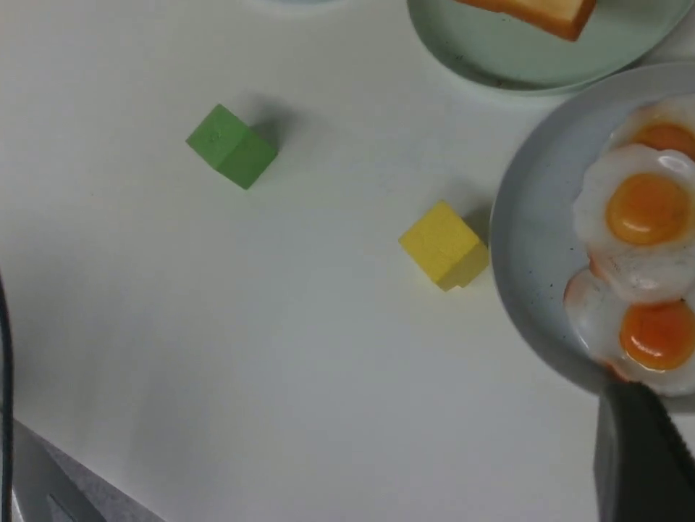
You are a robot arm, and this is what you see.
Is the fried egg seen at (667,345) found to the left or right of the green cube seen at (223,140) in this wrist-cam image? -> right
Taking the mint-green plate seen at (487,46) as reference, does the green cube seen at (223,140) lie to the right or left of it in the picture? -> left
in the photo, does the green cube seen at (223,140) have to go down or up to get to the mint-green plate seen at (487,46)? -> up
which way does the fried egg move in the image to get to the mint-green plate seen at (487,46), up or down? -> up
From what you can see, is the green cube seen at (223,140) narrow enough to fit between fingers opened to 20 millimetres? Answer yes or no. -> no
